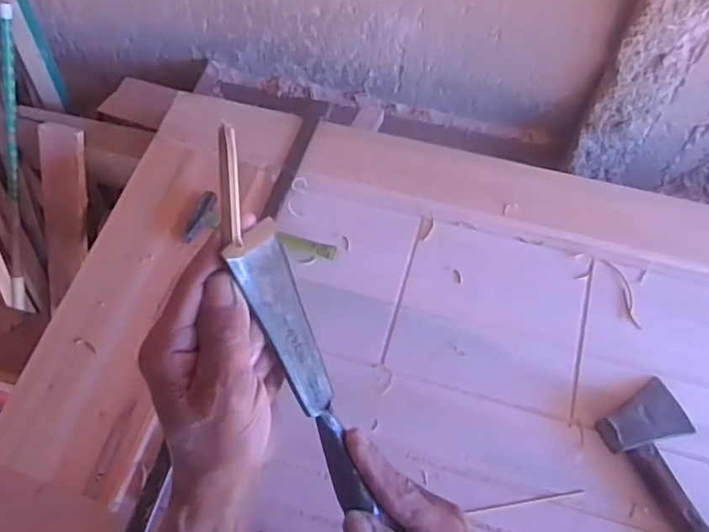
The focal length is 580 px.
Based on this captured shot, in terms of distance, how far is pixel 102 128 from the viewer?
1069 mm

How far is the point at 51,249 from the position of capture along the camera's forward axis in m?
1.141

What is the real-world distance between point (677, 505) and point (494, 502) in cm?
21.6

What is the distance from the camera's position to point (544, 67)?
3.234 ft

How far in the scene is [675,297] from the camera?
0.838m

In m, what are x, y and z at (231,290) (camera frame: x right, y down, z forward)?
(-0.064, 0.013, 0.301)

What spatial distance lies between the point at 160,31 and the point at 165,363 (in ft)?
3.384

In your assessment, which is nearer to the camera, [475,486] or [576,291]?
[475,486]

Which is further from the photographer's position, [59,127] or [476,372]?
[59,127]

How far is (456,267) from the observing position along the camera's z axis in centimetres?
87.6

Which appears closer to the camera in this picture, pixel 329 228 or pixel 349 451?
pixel 349 451

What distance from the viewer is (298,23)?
3.429ft

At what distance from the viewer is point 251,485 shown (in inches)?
12.57

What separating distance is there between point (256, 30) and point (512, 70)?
47.4cm

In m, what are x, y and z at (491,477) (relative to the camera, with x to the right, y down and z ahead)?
(0.174, 0.271, 0.742)

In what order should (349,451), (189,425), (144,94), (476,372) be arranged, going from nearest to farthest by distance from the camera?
1. (189,425)
2. (349,451)
3. (476,372)
4. (144,94)

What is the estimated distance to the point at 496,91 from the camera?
1051mm

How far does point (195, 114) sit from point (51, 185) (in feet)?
1.012

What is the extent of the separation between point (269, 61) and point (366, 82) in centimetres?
19.7

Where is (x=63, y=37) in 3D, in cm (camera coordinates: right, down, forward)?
(-61.1, -47.9, 121.3)

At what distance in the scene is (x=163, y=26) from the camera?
1132mm

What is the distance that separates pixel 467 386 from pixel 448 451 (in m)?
0.091

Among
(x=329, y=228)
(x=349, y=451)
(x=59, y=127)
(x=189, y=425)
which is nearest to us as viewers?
(x=189, y=425)
